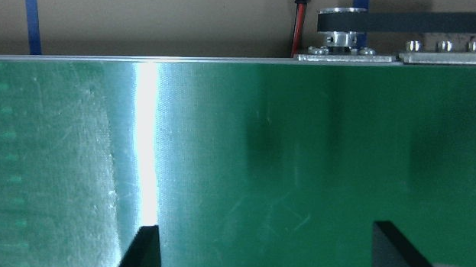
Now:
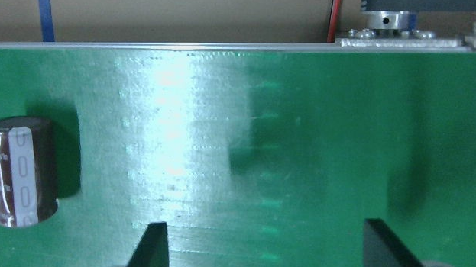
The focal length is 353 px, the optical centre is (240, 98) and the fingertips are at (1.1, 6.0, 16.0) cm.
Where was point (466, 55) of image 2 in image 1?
[399, 68]
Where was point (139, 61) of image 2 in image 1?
[124, 72]
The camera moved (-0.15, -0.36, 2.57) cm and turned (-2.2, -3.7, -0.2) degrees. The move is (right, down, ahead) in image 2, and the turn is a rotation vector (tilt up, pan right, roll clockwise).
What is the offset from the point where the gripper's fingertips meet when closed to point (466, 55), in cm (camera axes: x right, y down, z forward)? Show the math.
Same point in image 1: (399, 68)
Lens distortion: small
Without the rotation = (399, 68) rotated by (2.2, 3.7, 0.2) degrees = (428, 54)
Parallax in x = 428 - 466 = -38 px
Pixels from centre = 428 - 240 = 188 px
Depth = (focal length * move right - pixels from centre * move ahead) / parallax = (353 * (-0.15) - 188 * 2.57) / (-38) = (-52.95 - 483.16) / (-38) = -536.11 / (-38) = 14.1 cm
Right of the camera = (x - centre x) * depth / focal length = (466 - 240) * 14.1 / 353 = 9.0 cm
Down from the camera = (y - centre y) * depth / focal length = (55 - 98) * 14.1 / 353 = -1.7 cm
Offset = (right, down, depth) - fingertips = (9.0, -1.7, 14.1) - (1.1, 6.0, 16.0) = (7.9, -7.7, -1.9) cm
Between the fingers? no
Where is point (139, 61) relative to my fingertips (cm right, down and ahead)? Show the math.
Same point in image 1: (124, 72)
Lens distortion: small
Without the rotation = (124, 72) rotated by (2.2, 3.7, 0.2) degrees = (149, 59)
Parallax in x = 149 - 139 = 10 px
Pixels from centre = 149 - 240 = -91 px
Depth = (focal length * move right - pixels from centre * move ahead) / parallax = (353 * (-0.15) - (-91) * 2.57) / 10 = (-52.95 - (-233.87)) / 10 = 180.92 / 10 = 18.1 cm
Right of the camera = (x - centre x) * depth / focal length = (139 - 240) * 18.1 / 353 = -5.2 cm
Down from the camera = (y - centre y) * depth / focal length = (61 - 98) * 18.1 / 353 = -1.9 cm
Offset = (right, down, depth) - fingertips = (-5.2, -1.9, 18.1) - (1.1, 6.0, 16.0) = (-6.3, -7.9, 2.1) cm
Between the fingers? no
